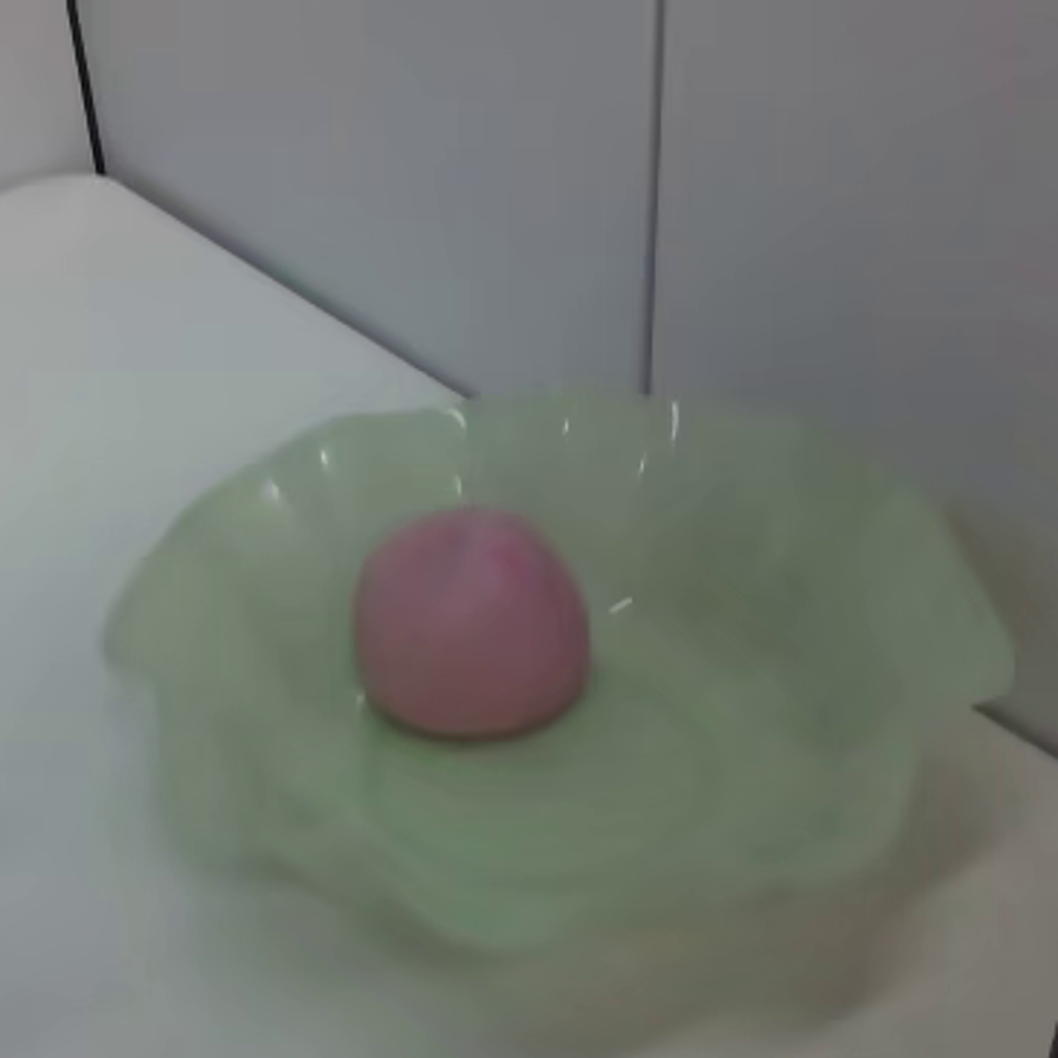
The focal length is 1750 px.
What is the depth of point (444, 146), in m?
0.584
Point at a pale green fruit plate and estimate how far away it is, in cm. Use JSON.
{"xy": [789, 610], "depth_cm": 47.2}
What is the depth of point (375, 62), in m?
0.601
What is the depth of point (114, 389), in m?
0.662
